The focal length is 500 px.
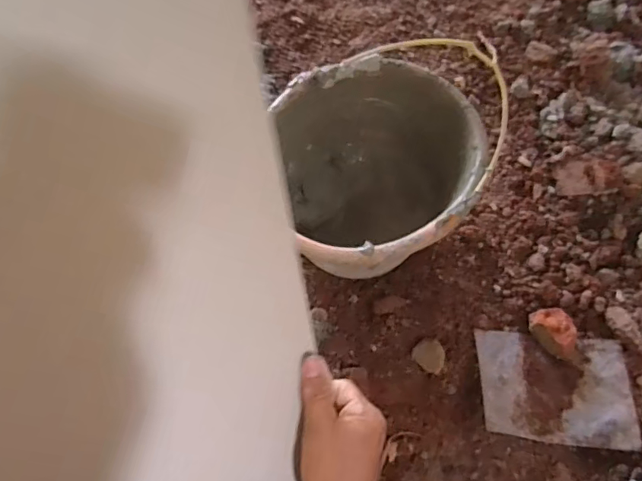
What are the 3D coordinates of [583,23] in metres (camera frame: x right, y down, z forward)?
(0.520, -0.430, 0.982)

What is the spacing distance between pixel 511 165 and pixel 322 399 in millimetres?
592

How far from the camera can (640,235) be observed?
72.6cm

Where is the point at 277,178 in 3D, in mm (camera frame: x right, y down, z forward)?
(-33, -46, 369)

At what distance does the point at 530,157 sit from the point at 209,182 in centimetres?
64.0

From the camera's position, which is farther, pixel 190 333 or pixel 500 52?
pixel 500 52

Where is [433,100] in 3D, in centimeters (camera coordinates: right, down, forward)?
(14.5, -18.0, 64.0)

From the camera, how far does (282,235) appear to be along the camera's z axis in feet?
1.227

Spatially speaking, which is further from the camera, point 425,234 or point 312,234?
point 312,234

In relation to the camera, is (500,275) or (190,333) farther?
(500,275)

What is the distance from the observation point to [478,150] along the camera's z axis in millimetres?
585

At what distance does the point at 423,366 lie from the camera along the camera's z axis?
64.1cm

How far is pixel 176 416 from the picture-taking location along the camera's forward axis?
330 mm

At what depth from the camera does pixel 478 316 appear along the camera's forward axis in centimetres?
68.1

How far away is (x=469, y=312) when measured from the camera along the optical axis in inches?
26.85

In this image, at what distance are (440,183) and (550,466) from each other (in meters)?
0.377

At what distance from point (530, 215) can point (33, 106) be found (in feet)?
2.251

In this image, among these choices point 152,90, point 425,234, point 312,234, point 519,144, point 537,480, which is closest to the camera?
point 152,90

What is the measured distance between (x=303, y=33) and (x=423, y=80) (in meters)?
0.420

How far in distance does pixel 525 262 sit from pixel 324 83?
1.286 ft

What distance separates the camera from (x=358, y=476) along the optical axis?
0.357 meters

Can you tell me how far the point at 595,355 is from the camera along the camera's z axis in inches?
26.01

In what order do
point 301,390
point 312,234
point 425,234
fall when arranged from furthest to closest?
point 312,234 > point 425,234 > point 301,390
